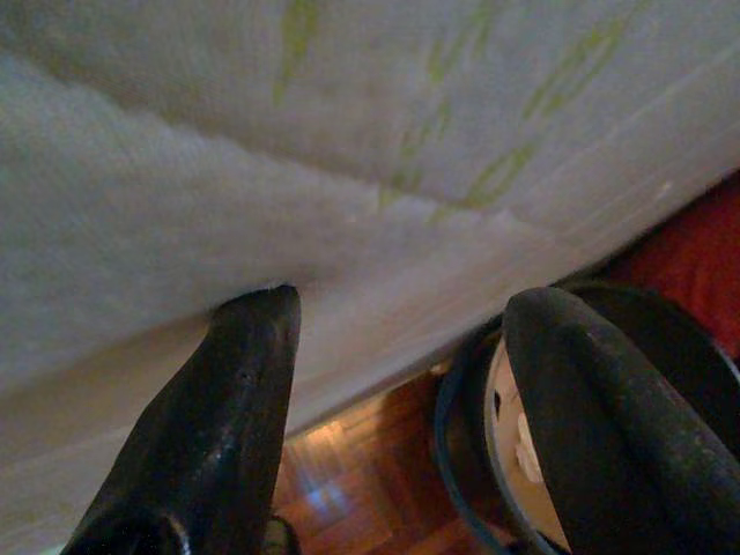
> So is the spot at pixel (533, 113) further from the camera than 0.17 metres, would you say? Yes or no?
no
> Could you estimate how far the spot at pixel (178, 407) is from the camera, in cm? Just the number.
6.3
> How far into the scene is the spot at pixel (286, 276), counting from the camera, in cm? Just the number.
9.3
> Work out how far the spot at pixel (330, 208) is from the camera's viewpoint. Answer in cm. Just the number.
7.5
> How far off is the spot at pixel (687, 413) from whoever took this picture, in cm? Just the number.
6.2
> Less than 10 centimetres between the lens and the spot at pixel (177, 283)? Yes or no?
yes
